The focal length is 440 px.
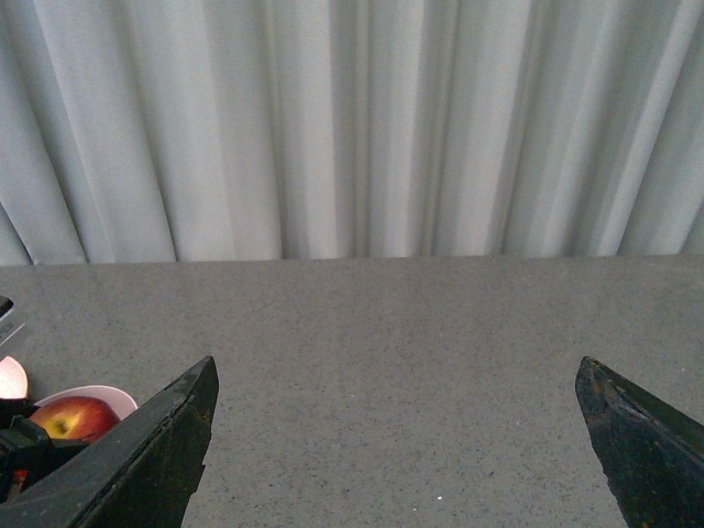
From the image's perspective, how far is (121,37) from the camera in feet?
1.809

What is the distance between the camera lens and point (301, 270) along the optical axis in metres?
0.701

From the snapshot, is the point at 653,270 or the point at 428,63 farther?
the point at 653,270

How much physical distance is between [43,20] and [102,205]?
24.0 cm

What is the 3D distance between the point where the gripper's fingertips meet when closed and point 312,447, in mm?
349

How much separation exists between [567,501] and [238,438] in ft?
0.983

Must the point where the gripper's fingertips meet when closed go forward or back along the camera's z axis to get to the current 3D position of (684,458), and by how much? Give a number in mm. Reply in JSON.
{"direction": "back", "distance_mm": 30}

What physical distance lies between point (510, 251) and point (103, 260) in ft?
2.307

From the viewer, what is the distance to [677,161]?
2.208 feet

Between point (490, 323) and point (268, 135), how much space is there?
407 mm

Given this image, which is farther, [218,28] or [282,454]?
[218,28]

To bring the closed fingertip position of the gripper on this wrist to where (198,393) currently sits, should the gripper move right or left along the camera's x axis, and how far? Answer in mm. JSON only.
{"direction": "left", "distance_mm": 39}

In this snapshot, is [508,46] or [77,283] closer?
[508,46]

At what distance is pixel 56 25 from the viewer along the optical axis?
521mm

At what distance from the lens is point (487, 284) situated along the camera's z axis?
0.666m

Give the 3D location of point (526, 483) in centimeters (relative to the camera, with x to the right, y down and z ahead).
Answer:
(15.3, 18.8, 38.2)

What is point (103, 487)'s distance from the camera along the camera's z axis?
0.062 metres

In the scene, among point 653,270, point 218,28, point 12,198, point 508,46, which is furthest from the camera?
point 653,270

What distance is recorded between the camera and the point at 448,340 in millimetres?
547

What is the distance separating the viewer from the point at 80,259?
716 mm

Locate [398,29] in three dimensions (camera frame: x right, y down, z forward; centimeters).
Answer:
(6.1, -31.6, 57.3)

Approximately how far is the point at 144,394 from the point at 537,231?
0.639 meters

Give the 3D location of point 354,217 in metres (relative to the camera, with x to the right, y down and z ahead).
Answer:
(0.004, -0.087, 0.730)

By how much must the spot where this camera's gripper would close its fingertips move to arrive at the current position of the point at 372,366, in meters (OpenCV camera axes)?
(0.015, 0.090, 0.407)

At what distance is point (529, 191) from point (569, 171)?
0.070 m

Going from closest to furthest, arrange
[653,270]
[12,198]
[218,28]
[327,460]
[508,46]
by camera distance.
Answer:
[327,460], [218,28], [508,46], [12,198], [653,270]

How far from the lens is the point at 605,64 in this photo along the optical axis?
0.594 meters
